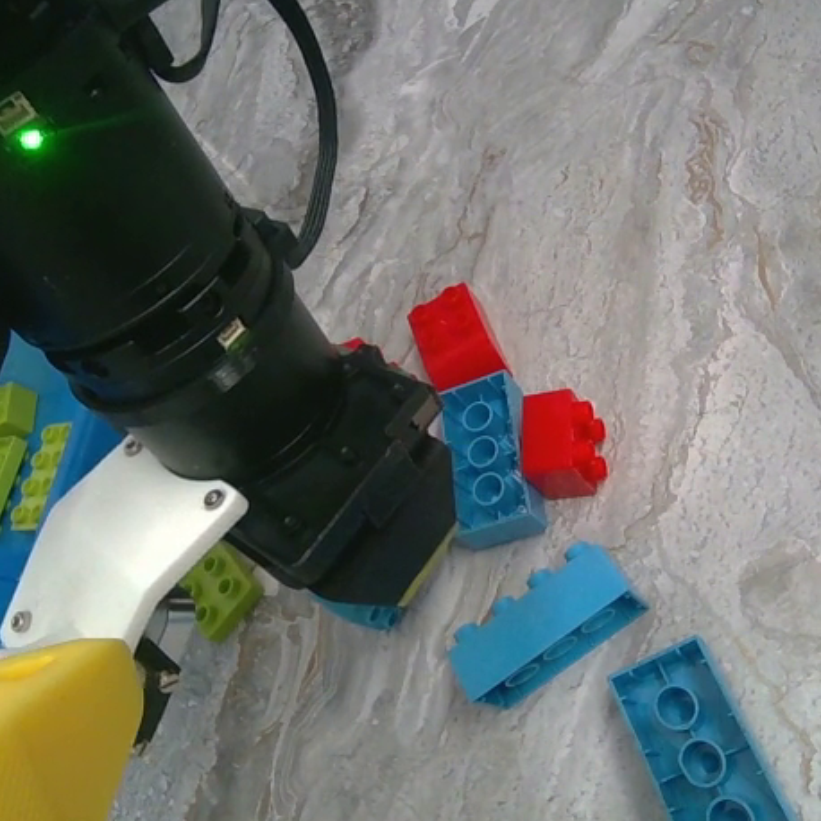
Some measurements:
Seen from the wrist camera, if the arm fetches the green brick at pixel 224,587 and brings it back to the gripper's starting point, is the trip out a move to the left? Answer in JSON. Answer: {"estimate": "yes"}
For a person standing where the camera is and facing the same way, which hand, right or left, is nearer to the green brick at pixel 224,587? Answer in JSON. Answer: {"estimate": "left"}
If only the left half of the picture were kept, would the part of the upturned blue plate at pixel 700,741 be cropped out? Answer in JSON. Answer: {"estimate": "yes"}
